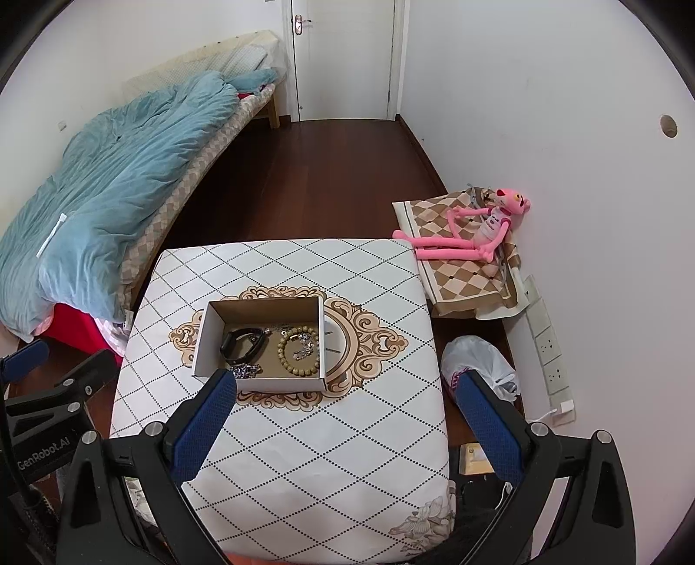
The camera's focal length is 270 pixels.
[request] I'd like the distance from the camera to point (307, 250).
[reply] 0.519m.
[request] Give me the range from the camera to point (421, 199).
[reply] 1.351m.
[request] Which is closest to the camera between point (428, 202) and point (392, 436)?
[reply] Point (392, 436).
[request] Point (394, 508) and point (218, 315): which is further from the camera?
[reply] Point (218, 315).
